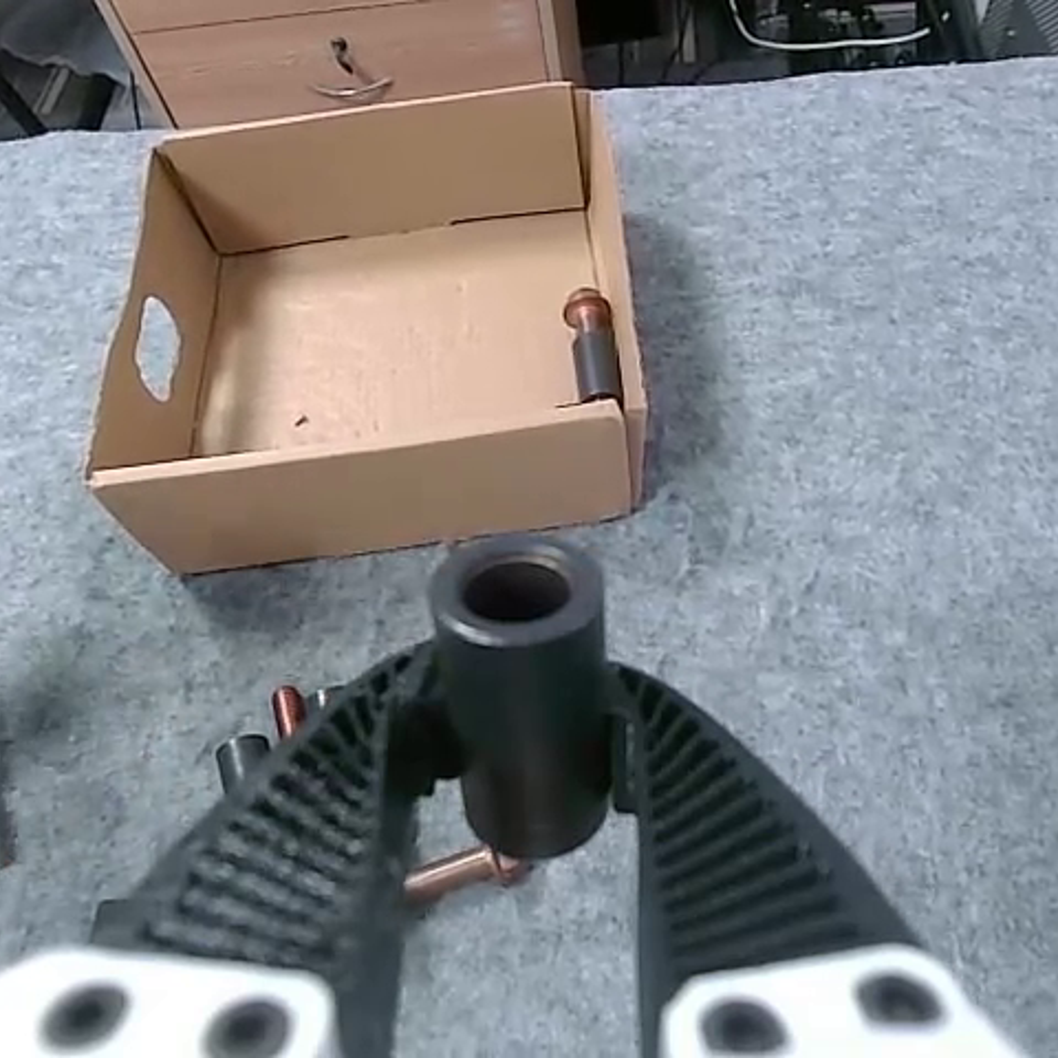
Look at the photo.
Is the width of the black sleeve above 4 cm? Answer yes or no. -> No.
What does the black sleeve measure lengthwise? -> 4.4 cm.
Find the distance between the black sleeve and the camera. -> 11.4 cm.
